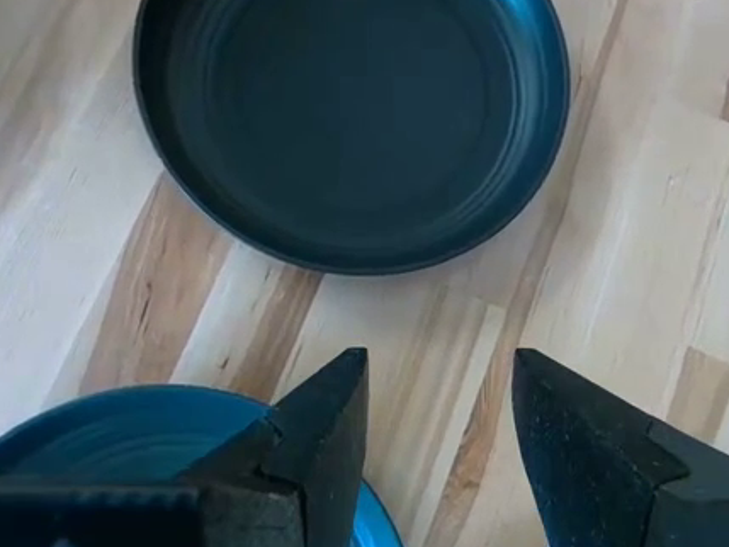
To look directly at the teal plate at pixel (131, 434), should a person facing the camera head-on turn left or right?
Right.
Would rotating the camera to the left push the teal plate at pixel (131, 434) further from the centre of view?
No.
